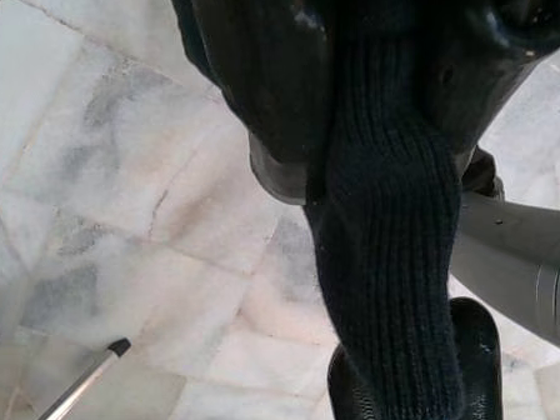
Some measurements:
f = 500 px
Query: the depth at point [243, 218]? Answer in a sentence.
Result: The distance between the lens and point [243, 218] is 906 mm.
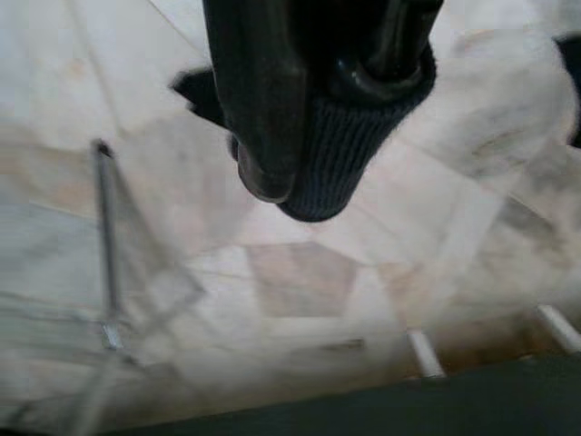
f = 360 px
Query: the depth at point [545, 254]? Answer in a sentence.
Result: The distance between the lens and point [545, 254] is 952 mm.
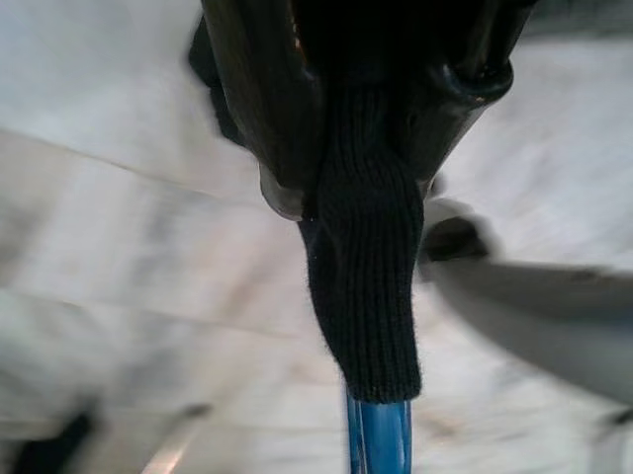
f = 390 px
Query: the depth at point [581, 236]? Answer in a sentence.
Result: The distance between the lens and point [581, 236] is 928 mm.
